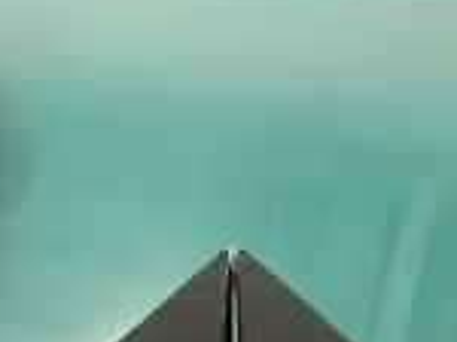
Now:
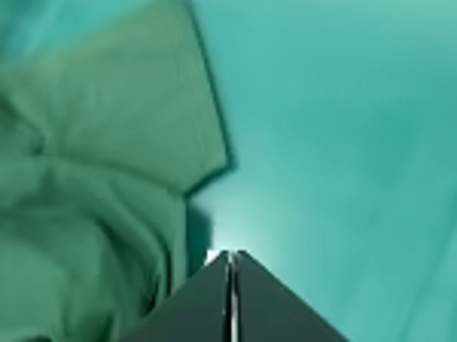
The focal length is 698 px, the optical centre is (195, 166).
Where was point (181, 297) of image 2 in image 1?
on the gripper
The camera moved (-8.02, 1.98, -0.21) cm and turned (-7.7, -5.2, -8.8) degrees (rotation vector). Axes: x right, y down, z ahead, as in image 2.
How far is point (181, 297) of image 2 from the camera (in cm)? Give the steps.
Same point in image 1: it moves with the camera, so can't triangulate
Estimated depth ~ 13.9 cm
